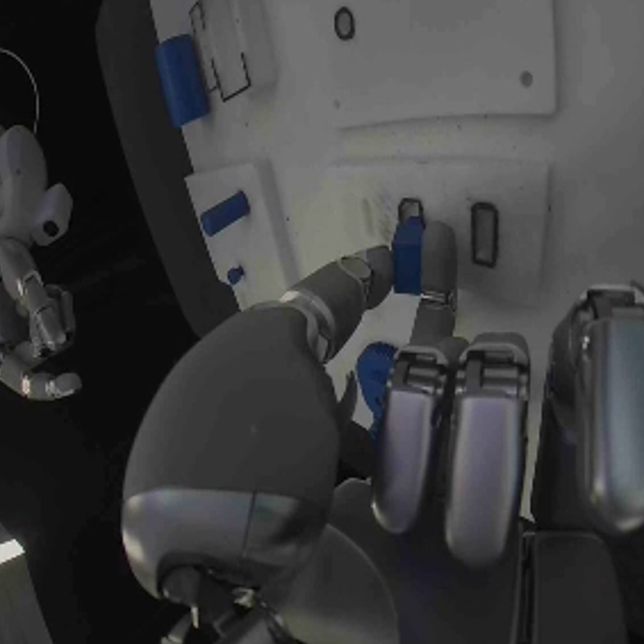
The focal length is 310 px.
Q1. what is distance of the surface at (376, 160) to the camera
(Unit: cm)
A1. ~14.6 centimeters

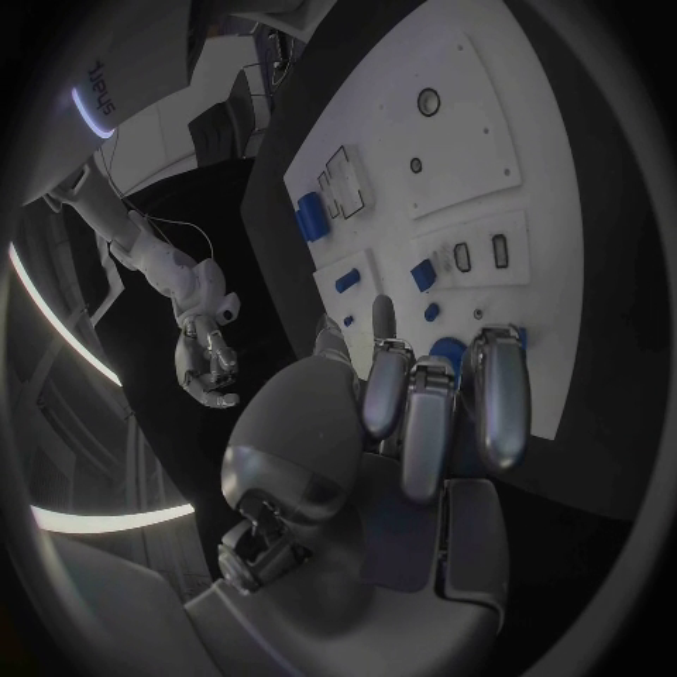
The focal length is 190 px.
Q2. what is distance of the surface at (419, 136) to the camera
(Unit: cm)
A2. ~12.9 centimeters

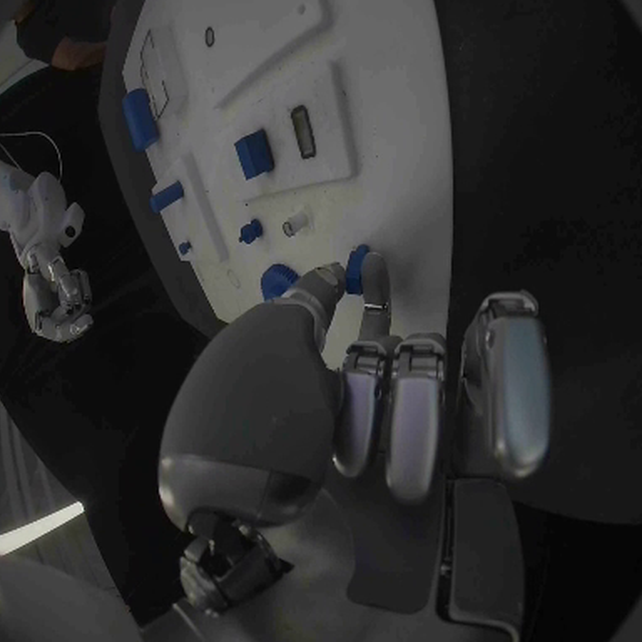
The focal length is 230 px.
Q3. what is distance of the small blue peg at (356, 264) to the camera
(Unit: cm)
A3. ~13.2 centimeters

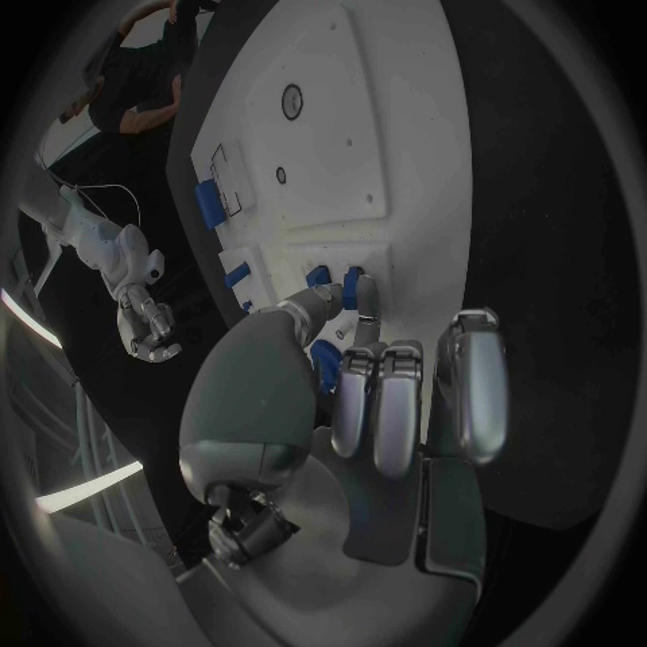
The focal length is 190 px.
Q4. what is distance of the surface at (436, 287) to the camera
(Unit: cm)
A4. ~11.0 centimeters

